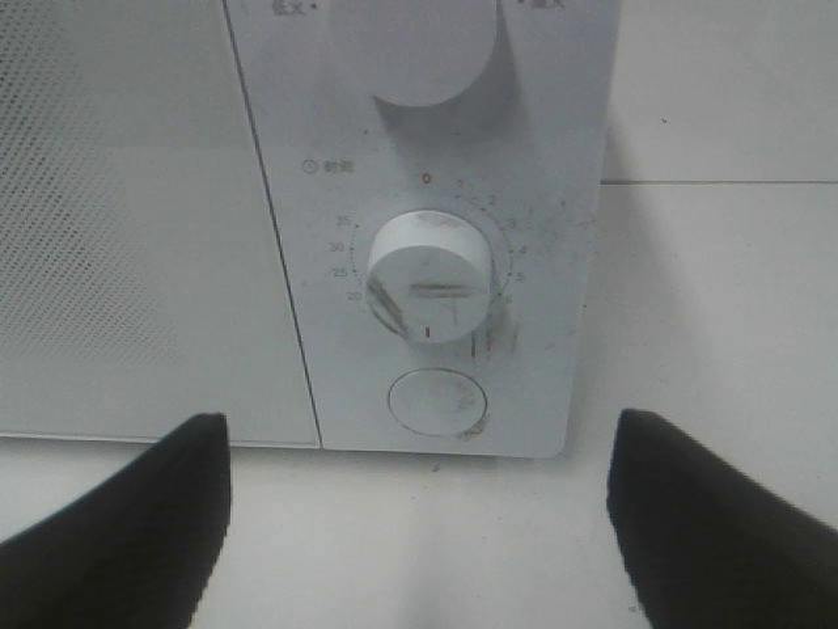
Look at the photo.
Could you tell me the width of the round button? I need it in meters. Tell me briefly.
Probably around 0.035 m.
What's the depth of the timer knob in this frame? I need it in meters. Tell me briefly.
0.181 m or so.
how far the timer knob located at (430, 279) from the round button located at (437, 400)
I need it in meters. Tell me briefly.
0.067 m
